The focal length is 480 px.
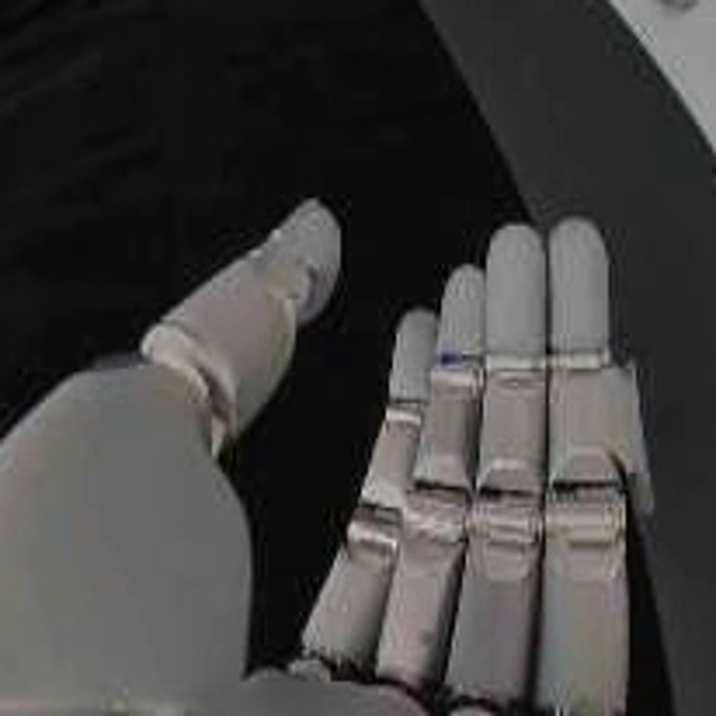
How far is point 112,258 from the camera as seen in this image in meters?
0.812

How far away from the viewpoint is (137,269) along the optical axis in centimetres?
80.0

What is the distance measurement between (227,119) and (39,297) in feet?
1.559

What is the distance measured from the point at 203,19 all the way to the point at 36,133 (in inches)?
18.74

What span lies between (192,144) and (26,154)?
465 millimetres

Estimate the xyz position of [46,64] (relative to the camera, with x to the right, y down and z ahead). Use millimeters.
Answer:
(-832, -686, 1061)

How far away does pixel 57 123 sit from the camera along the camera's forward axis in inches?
37.96

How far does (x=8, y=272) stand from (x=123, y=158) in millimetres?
315

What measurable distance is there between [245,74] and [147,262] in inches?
16.37

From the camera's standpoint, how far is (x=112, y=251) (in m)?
0.817

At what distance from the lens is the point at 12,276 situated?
816mm

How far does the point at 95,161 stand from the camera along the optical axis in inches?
35.57

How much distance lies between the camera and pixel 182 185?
86.2 centimetres

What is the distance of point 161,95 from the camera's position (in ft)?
3.147

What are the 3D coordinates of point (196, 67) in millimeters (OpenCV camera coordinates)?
(-349, -540, 984)

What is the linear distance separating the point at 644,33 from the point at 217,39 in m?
1.059

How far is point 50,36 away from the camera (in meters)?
1.110

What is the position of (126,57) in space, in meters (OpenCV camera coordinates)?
(-0.552, -0.621, 1.025)
